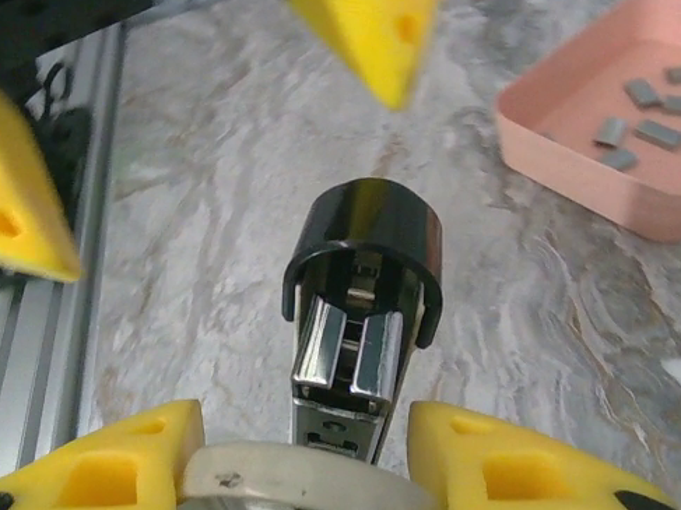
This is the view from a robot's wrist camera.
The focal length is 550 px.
farther item, pixel column 604, row 113 vs pixel column 536, row 18 = pixel column 536, row 18
depth to pixel column 448, row 411 (cm) = 8.9
deeper object, pixel column 441, row 294 vs pixel column 87, row 83 = pixel column 87, row 83
pixel column 158, row 214 camera range (cm) = 38.4
depth at pixel column 421, row 183 (cm) = 35.9
dist pixel column 604, row 113 to pixel column 536, row 18 (cm) = 13.7
